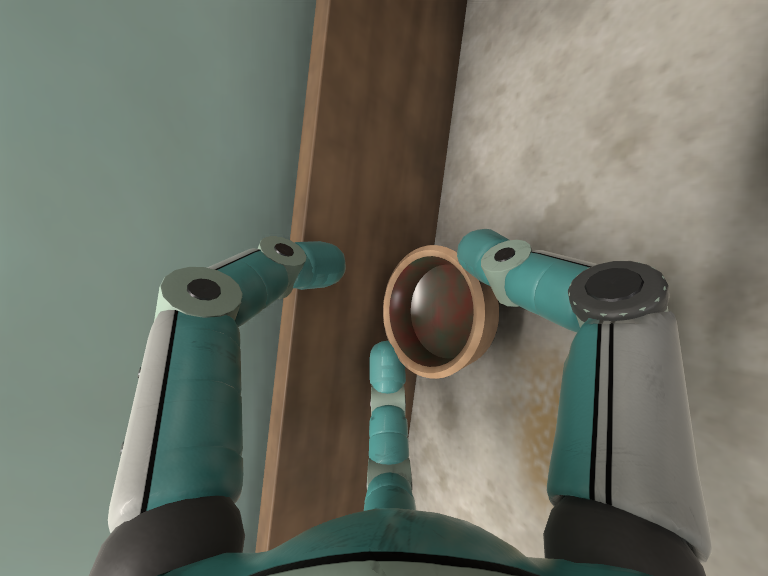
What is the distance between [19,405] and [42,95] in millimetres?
120

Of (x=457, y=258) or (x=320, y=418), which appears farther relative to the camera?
(x=320, y=418)

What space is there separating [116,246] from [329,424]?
12.9cm

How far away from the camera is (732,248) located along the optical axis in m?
0.098

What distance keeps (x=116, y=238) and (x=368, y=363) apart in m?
0.131

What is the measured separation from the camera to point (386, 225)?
16.7 centimetres

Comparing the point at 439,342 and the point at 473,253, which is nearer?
the point at 473,253

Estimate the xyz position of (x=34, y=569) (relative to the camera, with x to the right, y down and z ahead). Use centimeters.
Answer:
(-14.7, 11.9, 12.8)

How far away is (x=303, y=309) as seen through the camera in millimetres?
142

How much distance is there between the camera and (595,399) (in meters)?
0.053

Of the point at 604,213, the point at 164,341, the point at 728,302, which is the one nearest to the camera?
the point at 164,341

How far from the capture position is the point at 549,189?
0.143 m

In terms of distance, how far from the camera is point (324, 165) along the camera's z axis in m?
0.140

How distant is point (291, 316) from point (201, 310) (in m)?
0.072

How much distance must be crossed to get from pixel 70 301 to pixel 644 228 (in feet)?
0.756

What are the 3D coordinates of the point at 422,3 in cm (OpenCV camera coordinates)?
(2.1, -15.5, 16.5)

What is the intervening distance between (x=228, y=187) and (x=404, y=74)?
0.365 feet

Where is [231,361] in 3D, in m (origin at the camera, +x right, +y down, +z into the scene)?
(-0.033, 0.016, 0.065)

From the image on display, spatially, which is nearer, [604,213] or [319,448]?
[604,213]

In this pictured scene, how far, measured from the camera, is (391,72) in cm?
15.7

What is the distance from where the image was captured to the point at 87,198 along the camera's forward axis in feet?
0.408

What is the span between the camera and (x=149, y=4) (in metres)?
0.129

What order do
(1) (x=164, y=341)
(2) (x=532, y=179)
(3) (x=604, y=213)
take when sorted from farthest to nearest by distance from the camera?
(2) (x=532, y=179), (3) (x=604, y=213), (1) (x=164, y=341)
